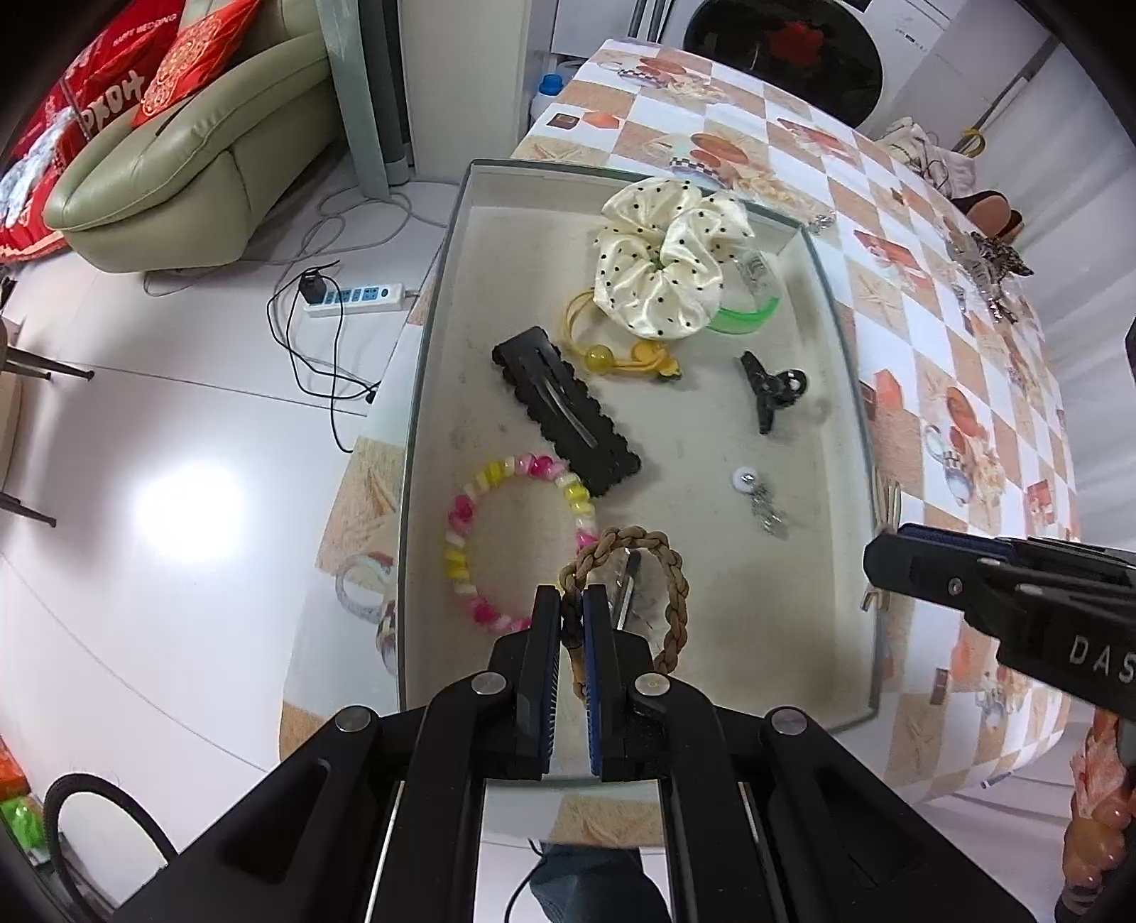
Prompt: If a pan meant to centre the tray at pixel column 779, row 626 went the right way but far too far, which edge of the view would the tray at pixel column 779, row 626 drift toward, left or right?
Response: left

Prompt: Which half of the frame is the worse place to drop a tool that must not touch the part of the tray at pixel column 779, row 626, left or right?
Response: right

